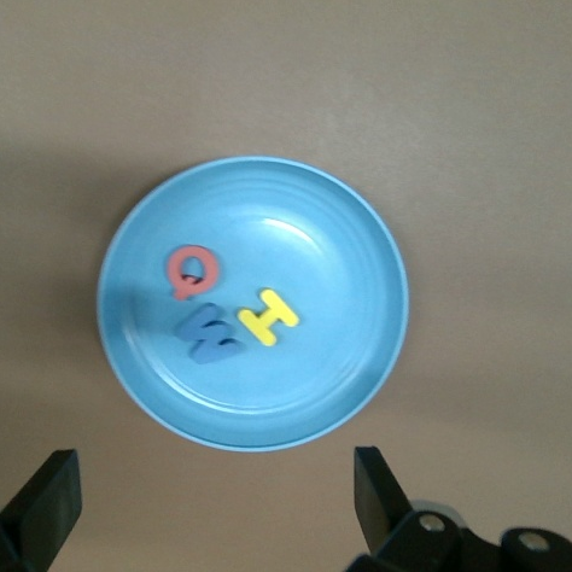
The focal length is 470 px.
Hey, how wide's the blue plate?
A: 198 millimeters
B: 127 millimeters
A: 198 millimeters
